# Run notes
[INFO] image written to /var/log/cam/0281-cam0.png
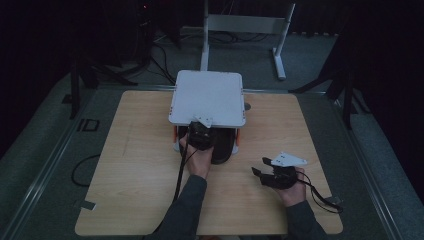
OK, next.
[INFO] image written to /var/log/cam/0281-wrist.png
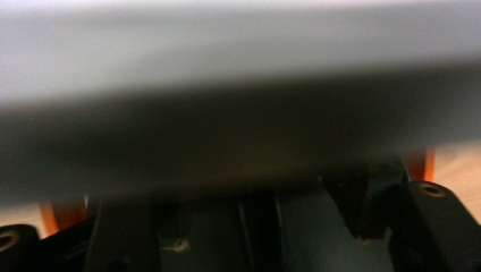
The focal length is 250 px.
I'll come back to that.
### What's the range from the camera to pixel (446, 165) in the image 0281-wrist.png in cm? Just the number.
21.2

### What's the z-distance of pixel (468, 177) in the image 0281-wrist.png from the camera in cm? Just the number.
20.4

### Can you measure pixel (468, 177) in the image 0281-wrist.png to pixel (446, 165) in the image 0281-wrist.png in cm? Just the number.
1.7

